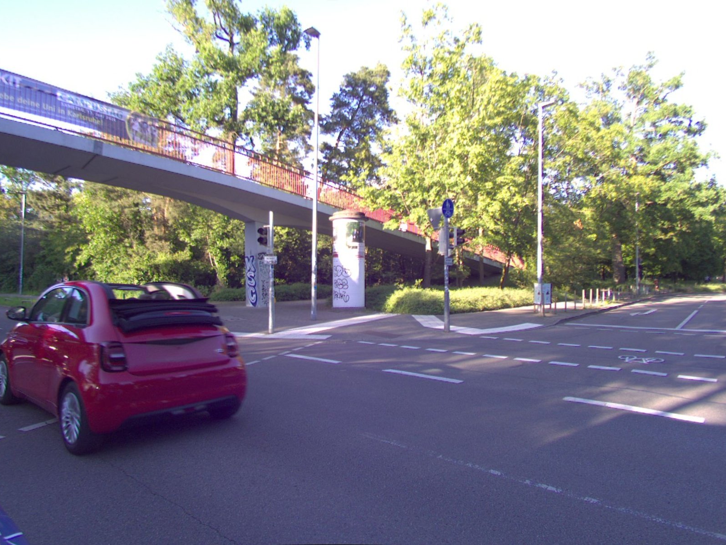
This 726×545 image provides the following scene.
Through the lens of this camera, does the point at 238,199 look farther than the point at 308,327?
Yes

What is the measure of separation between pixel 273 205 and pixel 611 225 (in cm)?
3084

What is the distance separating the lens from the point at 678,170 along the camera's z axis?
4335 cm

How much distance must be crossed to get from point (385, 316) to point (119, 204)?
19.5 meters

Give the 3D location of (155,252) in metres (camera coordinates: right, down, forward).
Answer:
(-13.30, -1.26, 28.27)

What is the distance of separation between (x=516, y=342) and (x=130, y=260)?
2415 centimetres

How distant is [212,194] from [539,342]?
13.1 m

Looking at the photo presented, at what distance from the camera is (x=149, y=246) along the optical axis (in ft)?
93.6

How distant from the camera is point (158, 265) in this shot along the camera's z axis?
1054 inches

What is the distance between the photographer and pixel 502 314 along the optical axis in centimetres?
1869

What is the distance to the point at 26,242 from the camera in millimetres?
38756

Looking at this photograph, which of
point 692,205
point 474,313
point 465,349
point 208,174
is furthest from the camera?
point 692,205

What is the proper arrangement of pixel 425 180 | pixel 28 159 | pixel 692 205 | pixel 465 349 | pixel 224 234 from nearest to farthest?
1. pixel 465 349
2. pixel 28 159
3. pixel 425 180
4. pixel 224 234
5. pixel 692 205

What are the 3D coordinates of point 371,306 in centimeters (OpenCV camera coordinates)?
(38, 146, 2008)

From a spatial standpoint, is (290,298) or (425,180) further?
(290,298)

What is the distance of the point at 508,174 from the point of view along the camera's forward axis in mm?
19228

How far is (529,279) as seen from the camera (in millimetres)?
37459

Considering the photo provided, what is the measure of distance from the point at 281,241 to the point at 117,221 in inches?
414

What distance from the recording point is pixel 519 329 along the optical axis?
1475cm

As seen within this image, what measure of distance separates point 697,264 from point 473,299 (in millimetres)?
75671

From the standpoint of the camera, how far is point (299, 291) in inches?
1030

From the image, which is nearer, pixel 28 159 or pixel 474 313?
pixel 28 159

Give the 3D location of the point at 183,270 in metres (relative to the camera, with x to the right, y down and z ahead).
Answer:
(-11.59, -0.15, 28.57)
